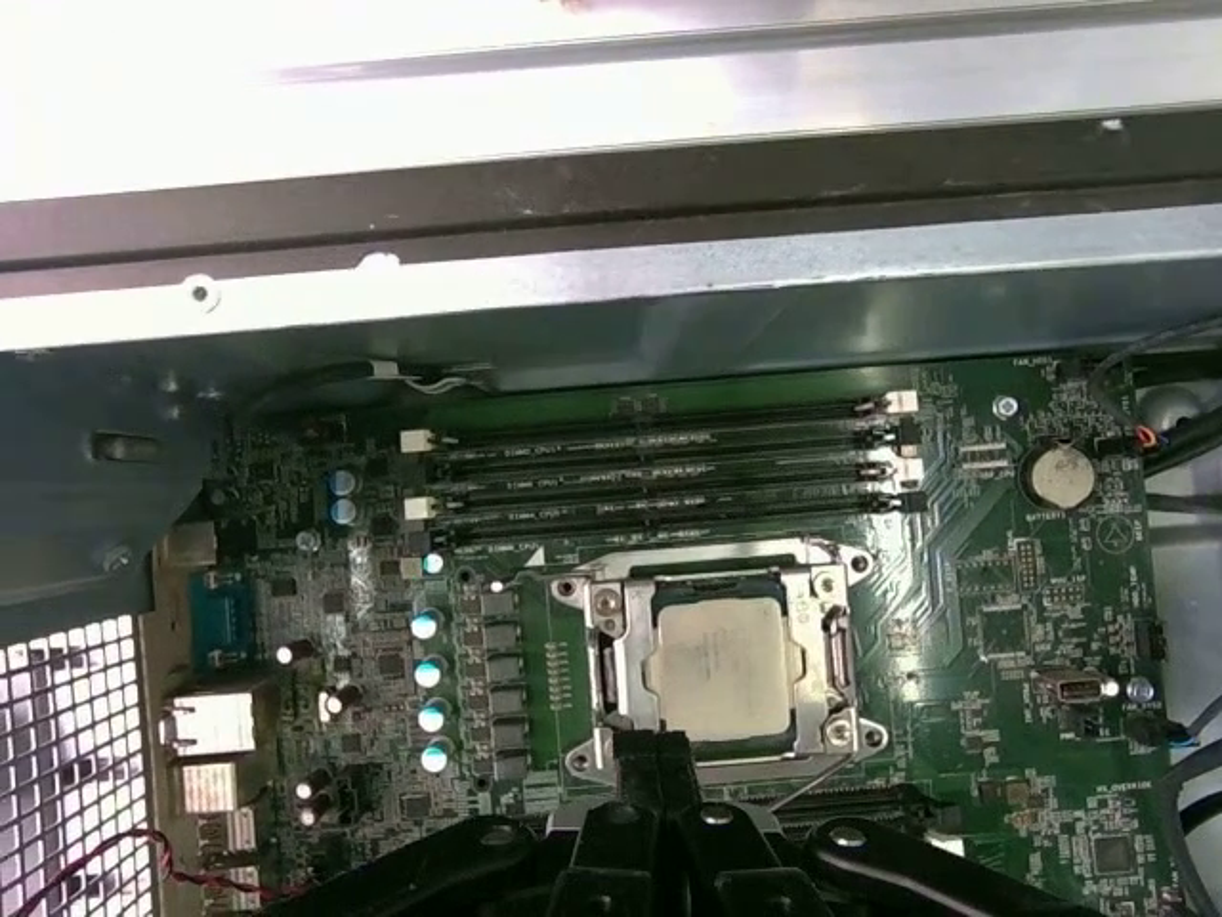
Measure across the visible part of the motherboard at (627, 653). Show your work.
Real span ≈ 30.1 cm
Opposite edges: (200, 671), (1160, 632)
Span in the image = √((1160 − 200)² + (671 − 632)²) = 961 px
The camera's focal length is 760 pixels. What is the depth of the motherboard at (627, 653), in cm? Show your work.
Depth = focal length × real span / span in the image = 760 × 30.1 / 961 = 23.8 cm
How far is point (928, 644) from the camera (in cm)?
24.2
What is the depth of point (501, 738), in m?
0.235
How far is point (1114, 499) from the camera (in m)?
0.244
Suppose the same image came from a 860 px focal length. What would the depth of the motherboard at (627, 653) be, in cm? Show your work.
Depth = focal length × real span / span in the image = 860 × 30.1 / 961 = 26.9 cm
